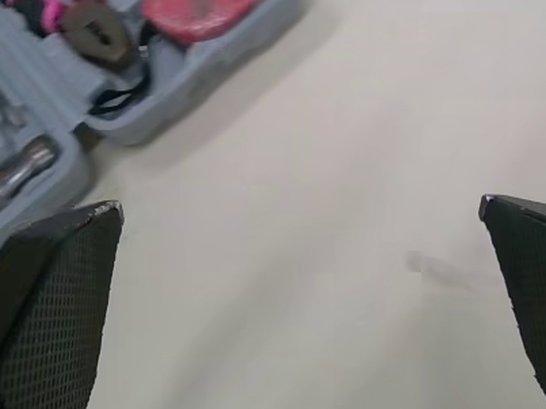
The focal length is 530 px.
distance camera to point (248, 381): 0.170 meters
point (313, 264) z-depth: 0.185 meters
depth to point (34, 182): 0.211 meters
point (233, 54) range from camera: 0.229 meters
